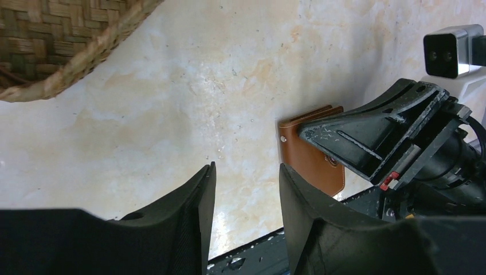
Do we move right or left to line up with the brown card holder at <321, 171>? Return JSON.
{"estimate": "right"}
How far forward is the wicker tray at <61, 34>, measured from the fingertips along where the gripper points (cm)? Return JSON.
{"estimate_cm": 5.6}
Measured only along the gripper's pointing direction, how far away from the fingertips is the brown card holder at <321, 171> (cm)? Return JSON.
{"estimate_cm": 6.7}
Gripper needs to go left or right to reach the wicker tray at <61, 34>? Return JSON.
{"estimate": "left"}
